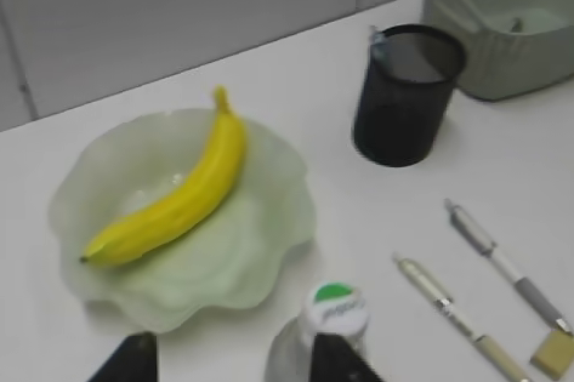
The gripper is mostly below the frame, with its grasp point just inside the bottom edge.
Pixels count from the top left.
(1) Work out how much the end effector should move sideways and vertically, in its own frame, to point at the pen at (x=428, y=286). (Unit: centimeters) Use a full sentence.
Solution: The sideways and vertical offset from the gripper's axis to the pen at (x=428, y=286) is 16 cm to the right and 15 cm down.
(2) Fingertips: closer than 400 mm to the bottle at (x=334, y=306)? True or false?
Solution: True
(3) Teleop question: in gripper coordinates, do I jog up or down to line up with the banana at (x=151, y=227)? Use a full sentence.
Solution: For pointing at the banana at (x=151, y=227), the required vertical shift in the end effector's frame is down.
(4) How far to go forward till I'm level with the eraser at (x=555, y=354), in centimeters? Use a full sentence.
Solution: The along-axis distance from the fingertips to the eraser at (x=555, y=354) works out to 27 cm.
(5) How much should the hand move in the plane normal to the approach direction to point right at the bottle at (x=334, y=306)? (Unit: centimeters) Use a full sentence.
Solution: The in-plane displacement from the gripper axis to the bottle at (x=334, y=306) amounts to 5 cm to the right and 7 cm down.
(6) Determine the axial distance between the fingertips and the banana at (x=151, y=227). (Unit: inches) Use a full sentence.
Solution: The forward distance from the fingertips along the approach axis to the banana at (x=151, y=227) is 14 in.
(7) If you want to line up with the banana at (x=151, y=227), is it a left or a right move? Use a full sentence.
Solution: Relative to my fingers, the banana at (x=151, y=227) is on my left.
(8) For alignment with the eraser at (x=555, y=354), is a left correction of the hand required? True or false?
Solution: False
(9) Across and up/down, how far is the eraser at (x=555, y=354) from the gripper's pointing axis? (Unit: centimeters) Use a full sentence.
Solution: The alignment correction needed for the eraser at (x=555, y=354) in the end effector's frame is 24 cm to the right and 18 cm down.
